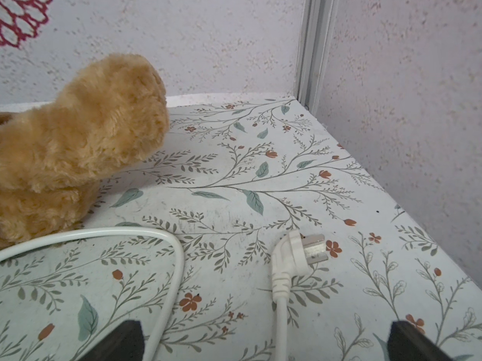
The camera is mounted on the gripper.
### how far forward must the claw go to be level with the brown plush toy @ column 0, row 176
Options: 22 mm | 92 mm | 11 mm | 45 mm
92 mm

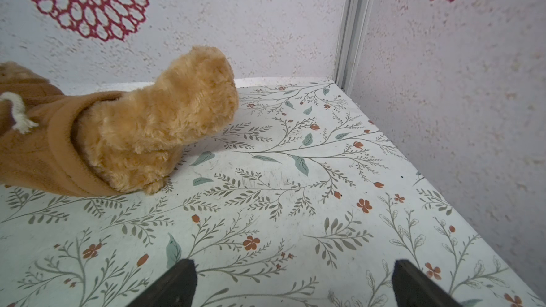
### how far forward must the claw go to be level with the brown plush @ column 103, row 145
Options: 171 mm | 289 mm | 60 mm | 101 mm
101 mm

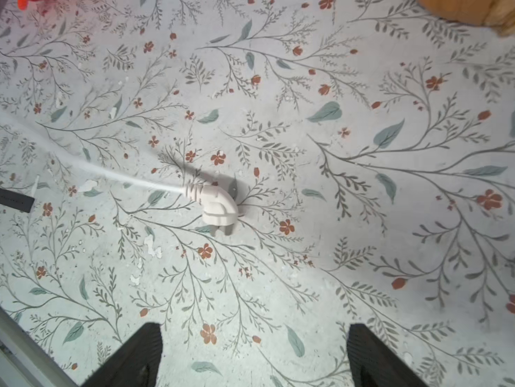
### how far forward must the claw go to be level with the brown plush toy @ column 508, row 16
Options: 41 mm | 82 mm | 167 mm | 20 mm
167 mm

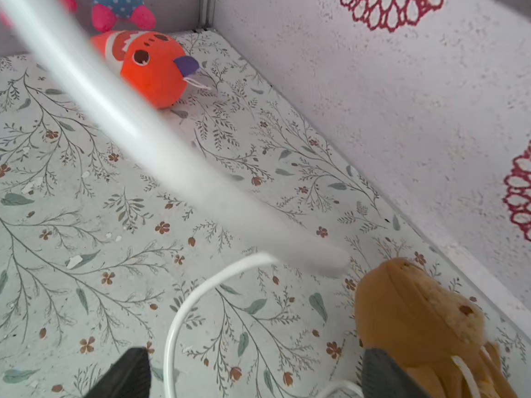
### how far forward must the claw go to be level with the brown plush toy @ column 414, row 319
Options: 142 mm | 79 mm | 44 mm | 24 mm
142 mm

